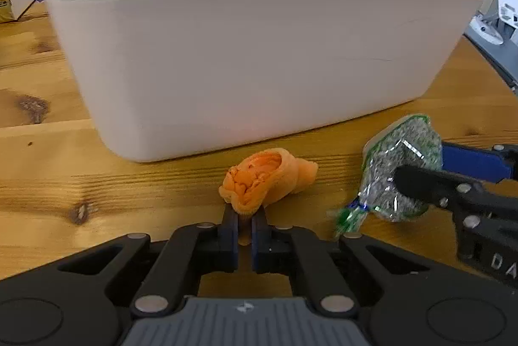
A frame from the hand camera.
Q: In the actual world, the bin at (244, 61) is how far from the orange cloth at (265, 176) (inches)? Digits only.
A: 2.1
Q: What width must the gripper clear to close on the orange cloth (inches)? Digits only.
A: 1.0
